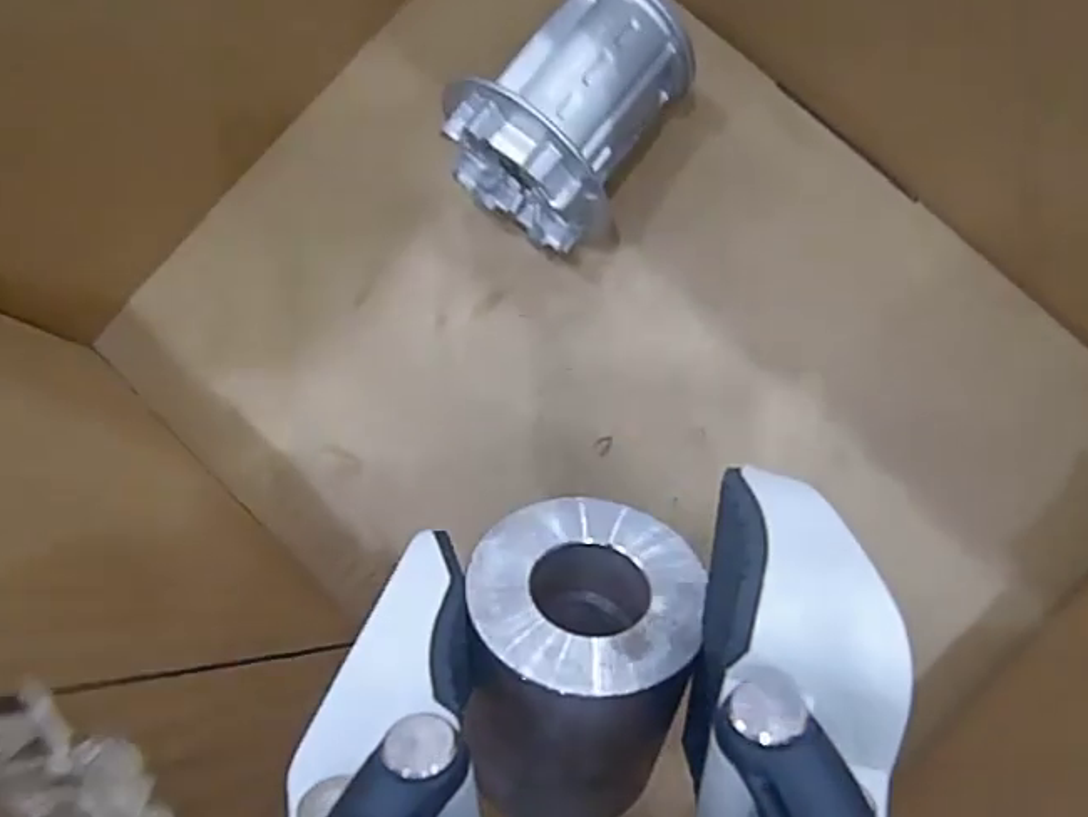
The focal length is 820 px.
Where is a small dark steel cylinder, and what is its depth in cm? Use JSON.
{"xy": [583, 596], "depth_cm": 12.3}
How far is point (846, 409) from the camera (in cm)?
24.3
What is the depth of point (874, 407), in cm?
24.2
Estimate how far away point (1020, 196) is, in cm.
21.7
